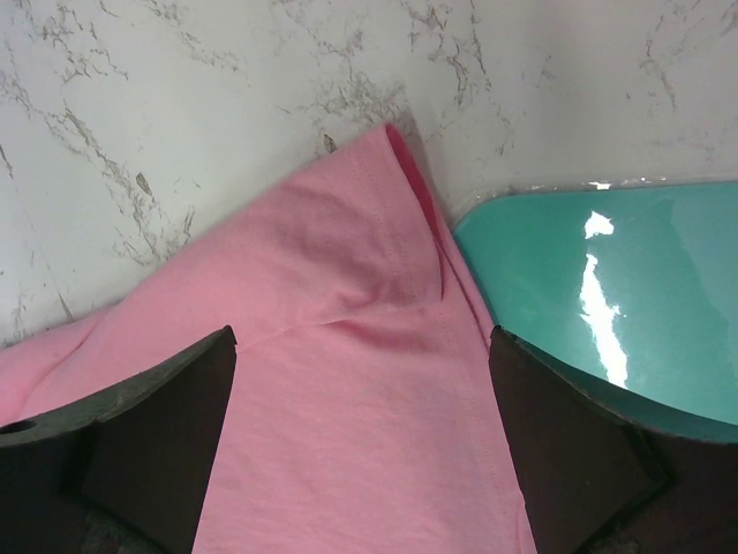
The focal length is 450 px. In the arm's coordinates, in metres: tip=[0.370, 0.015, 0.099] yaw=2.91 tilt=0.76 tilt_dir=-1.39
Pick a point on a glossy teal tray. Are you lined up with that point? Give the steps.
Glossy teal tray: pixel (614, 279)
Where the gripper would land if it went straight down: (417, 294)
Gap right in the image ≈ 0.085 m
Gap up in the image ≈ 0.010 m
Image right, in the arm's axes = (cos(yaw), sin(yaw)) = (cos(2.91), sin(2.91)) = (-0.973, 0.230)
Image up, in the arm's axes = (-sin(yaw), cos(yaw)) = (-0.230, -0.973)
Move = gap right × image right + gap up × image up = 0.085 × (-0.973, 0.230) + 0.010 × (-0.230, -0.973) = (-0.085, 0.010) m
Goal = tip + move = (0.370, 0.015) + (-0.085, 0.010) = (0.285, 0.025) m
Length of the move = √((-0.085)² + 0.010²) = 0.086 m
Lined up (within 0.02 m)? 0.086 ≥ 0.02, so no
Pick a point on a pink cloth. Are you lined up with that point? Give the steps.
Pink cloth: pixel (362, 441)
Where the gripper would land if it went straight down: (417, 294)
Gap right in the image ≈ -0.035 m
Gap up in the image ≈ -0.092 m
Image right, in the arm's axes = (cos(yaw), sin(yaw)) = (cos(2.91), sin(2.91)) = (-0.973, 0.230)
Image up, in the arm's axes = (-sin(yaw), cos(yaw)) = (-0.230, -0.973)
Move = gap right × image right + gap up × image up = -0.035 × (-0.973, 0.230) + (-0.092) × (-0.230, -0.973) = (0.055, 0.081) m
Goal = tip + move = (0.370, 0.015) + (0.055, 0.081) = (0.425, 0.096) m
Length of the move = √(0.055² + 0.081²) = 0.098 m
Lined up (within 0.02 m)? 0.098 ≥ 0.02, so no
